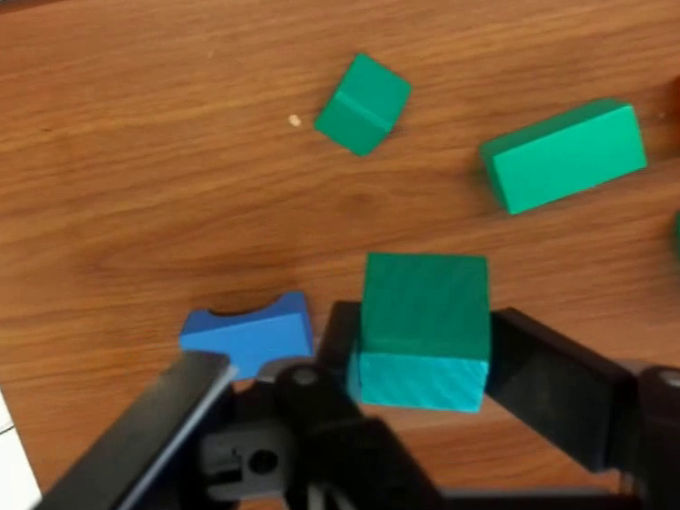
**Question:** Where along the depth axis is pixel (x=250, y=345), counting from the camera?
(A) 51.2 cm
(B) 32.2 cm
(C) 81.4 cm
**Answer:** (B) 32.2 cm

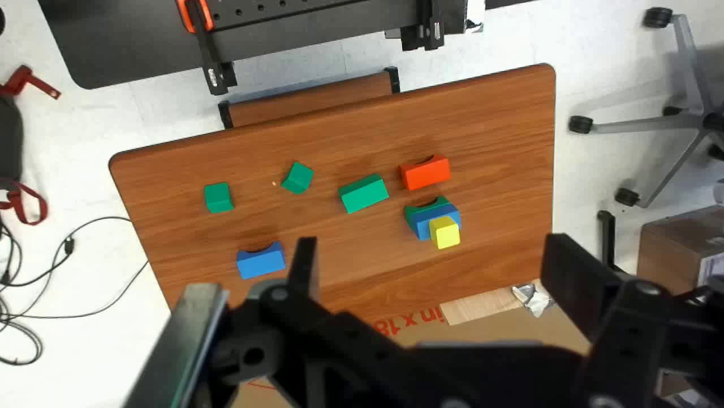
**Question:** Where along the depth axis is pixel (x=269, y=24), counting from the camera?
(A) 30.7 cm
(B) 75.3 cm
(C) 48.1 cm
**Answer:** (C) 48.1 cm

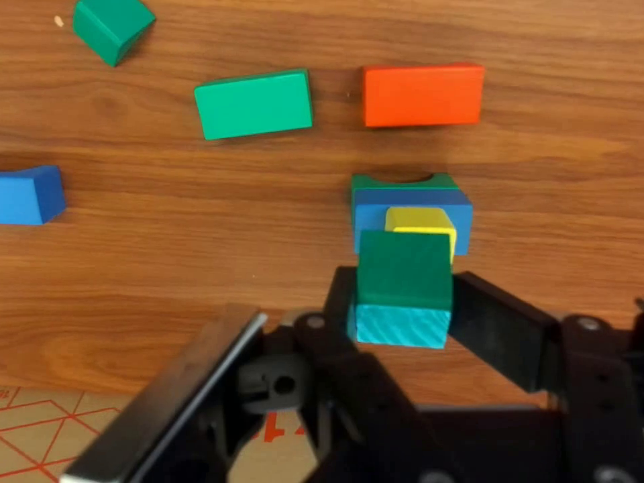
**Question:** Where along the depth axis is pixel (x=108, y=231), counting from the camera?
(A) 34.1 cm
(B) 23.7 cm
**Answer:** (A) 34.1 cm

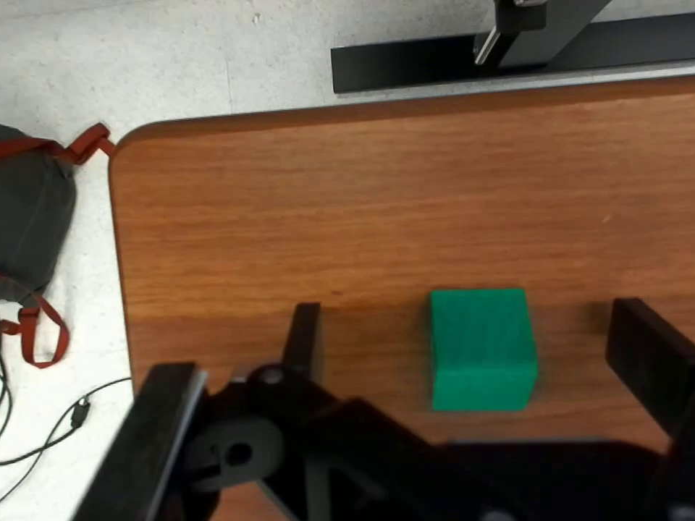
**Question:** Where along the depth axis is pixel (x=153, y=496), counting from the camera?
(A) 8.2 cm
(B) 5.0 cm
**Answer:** (A) 8.2 cm

